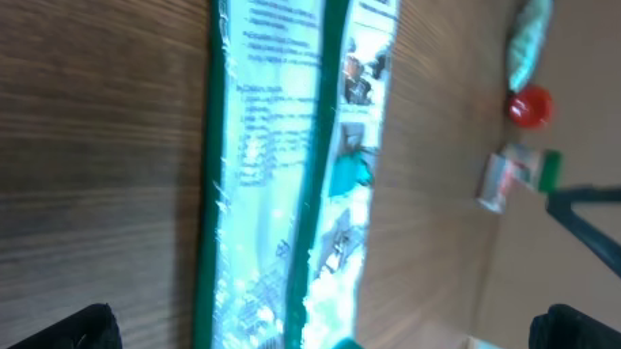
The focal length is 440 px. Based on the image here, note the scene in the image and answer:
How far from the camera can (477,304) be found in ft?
2.585

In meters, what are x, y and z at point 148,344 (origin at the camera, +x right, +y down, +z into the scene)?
(-0.060, 0.063, 0.167)

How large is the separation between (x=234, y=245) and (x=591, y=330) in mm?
127

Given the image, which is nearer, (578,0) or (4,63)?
(4,63)

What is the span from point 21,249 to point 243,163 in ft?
0.246

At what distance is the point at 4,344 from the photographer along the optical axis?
0.408 ft

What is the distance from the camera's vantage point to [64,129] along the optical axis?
12.4 cm

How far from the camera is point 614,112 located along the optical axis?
71.4cm

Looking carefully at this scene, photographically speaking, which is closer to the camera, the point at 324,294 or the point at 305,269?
the point at 305,269

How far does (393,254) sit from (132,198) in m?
0.257

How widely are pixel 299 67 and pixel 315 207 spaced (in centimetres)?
7.0

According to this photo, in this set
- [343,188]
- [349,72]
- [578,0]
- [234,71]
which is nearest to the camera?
[234,71]

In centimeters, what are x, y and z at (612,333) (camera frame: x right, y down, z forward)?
(5.3, 2.8, 7.5)

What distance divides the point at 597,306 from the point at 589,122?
12.18 inches

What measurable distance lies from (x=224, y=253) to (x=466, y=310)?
644 mm

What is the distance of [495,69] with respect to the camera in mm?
514

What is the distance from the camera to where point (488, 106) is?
52.3 cm

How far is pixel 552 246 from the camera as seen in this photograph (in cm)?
73.0

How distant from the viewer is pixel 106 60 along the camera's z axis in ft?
0.425

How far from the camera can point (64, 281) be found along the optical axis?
0.134 m

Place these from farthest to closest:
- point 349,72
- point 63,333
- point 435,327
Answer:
1. point 435,327
2. point 349,72
3. point 63,333

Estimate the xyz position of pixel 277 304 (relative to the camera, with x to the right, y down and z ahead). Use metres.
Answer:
(-0.015, 0.061, 0.208)
